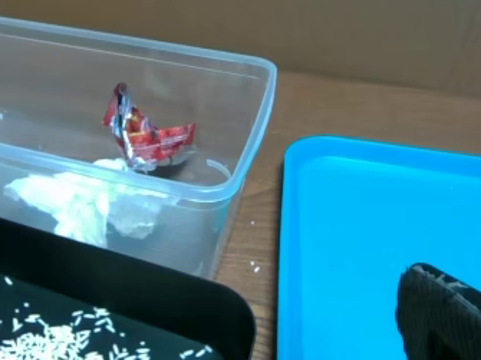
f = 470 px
Q: Distance of the red wrapper at x=155, y=147 from the lens?
A: Roughly 13.6 in.
Q: side-to-side offset of the red wrapper at x=155, y=147 from fingertips
A: Left: 0.6 in.
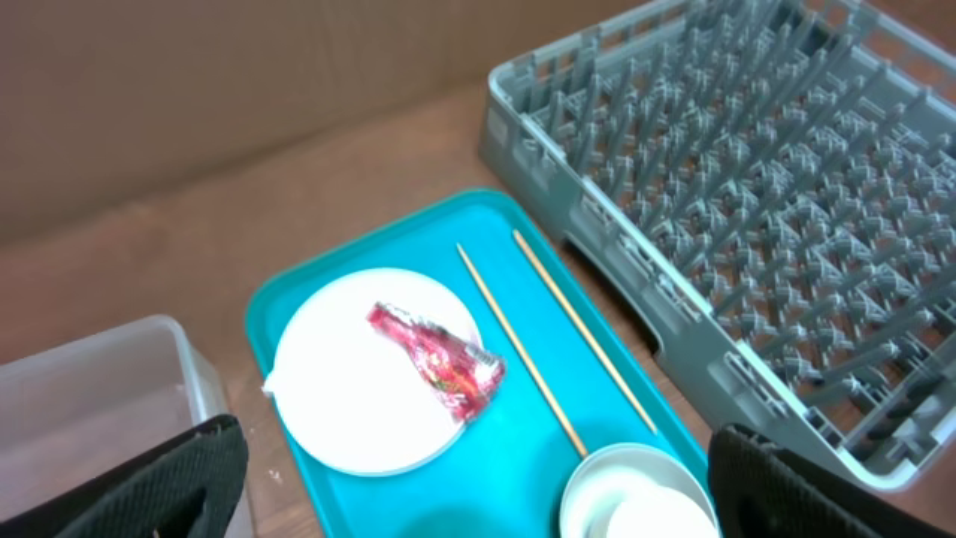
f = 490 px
Q: Distance of the red snack wrapper at x=459, y=368 from the lens?
A: Roughly 16.9 in.
Q: side-to-side offset of the red snack wrapper at x=459, y=368 from fingertips
A: Left: 0.7 in.
